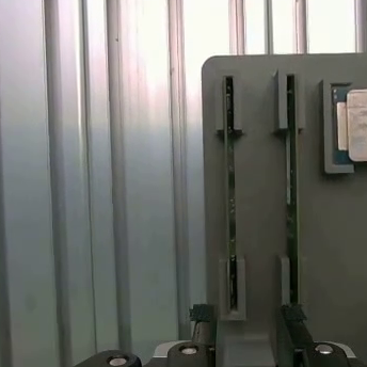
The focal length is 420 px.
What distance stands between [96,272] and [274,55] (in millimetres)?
180

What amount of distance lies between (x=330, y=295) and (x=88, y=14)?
0.777 feet

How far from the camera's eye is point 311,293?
0.838ft

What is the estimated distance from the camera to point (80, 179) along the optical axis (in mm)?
280

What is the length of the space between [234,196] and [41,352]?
165 mm

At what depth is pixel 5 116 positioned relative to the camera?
11.21 inches

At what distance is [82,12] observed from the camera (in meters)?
0.28

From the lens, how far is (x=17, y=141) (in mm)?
284

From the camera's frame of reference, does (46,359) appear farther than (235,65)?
Yes

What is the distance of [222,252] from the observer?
25.9 centimetres

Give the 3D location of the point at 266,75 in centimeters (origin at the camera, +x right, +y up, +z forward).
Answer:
(5.2, 6.7, 25.9)

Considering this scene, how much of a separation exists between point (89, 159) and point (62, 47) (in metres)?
0.07

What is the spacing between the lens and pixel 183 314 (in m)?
0.27

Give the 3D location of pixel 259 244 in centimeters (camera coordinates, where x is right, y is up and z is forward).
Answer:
(4.8, -3.8, 25.9)

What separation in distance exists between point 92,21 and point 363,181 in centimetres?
20.0

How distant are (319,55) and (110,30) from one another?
0.14m

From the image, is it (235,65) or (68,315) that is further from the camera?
(68,315)

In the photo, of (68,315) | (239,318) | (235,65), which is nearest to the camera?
(239,318)

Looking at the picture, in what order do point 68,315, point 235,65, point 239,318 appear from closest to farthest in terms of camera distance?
point 239,318 < point 235,65 < point 68,315

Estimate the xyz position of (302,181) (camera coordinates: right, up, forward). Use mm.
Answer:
(74, 1, 256)

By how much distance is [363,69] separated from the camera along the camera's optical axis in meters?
0.25

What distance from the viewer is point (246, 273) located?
260 millimetres
